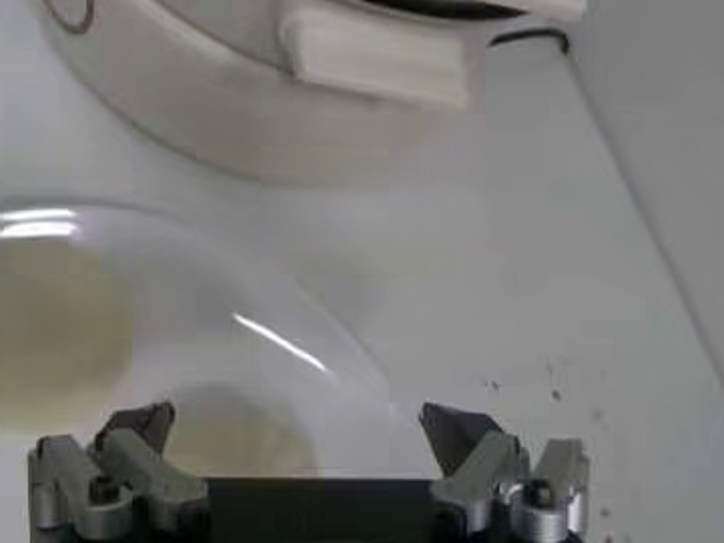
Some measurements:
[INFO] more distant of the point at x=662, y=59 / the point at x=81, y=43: The point at x=662, y=59.
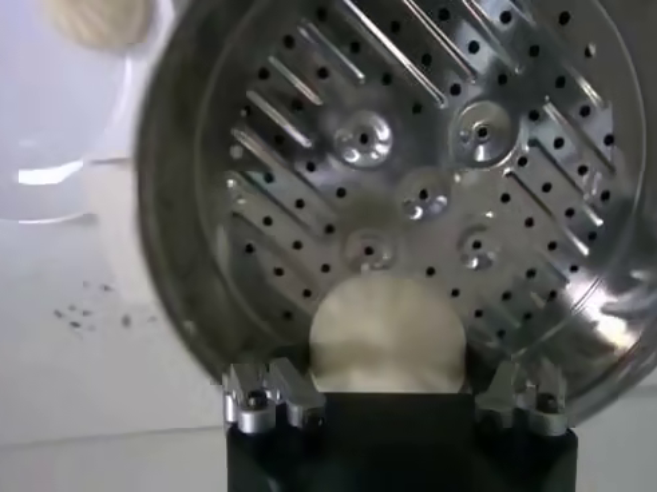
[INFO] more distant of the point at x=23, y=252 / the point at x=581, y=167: The point at x=23, y=252.
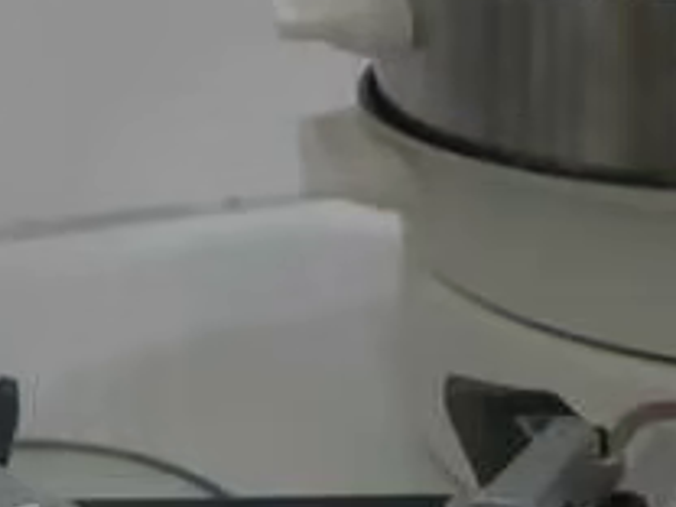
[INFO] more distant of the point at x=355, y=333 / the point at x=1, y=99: The point at x=1, y=99.
